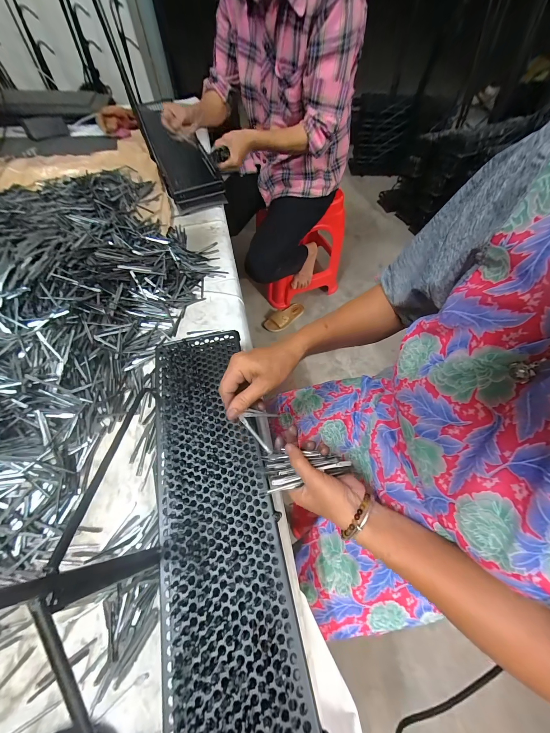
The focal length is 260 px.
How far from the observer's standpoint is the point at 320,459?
13.24 inches

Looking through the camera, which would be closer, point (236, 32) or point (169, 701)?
point (169, 701)

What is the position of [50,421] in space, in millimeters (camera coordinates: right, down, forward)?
(-377, 92, 438)

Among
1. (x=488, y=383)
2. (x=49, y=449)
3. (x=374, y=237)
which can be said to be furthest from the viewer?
(x=374, y=237)

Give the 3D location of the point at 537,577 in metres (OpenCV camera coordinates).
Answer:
(0.193, 0.155, 0.192)

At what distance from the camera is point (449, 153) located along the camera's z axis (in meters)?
1.340

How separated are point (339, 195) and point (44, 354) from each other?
3.767 feet

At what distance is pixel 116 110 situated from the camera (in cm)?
94.5

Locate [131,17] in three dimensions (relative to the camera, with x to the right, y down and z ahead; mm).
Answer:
(-607, -1475, 1104)

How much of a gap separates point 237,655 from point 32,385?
0.482m

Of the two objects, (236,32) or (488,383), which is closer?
(488,383)

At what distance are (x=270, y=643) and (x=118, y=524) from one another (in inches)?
10.15

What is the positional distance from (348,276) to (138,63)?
141.6cm

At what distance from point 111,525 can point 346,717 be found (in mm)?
394

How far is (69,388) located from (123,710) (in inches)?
16.88

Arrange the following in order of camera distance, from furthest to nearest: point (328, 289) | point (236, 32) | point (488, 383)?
point (328, 289)
point (236, 32)
point (488, 383)

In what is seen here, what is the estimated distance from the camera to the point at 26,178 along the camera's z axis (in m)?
0.836

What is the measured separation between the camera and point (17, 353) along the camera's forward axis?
442 mm

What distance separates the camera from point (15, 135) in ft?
3.195

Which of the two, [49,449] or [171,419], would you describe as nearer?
[171,419]

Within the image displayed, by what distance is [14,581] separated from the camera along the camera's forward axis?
13.81 inches

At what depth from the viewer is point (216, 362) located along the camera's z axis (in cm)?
44.0

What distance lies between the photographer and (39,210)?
63.5 cm
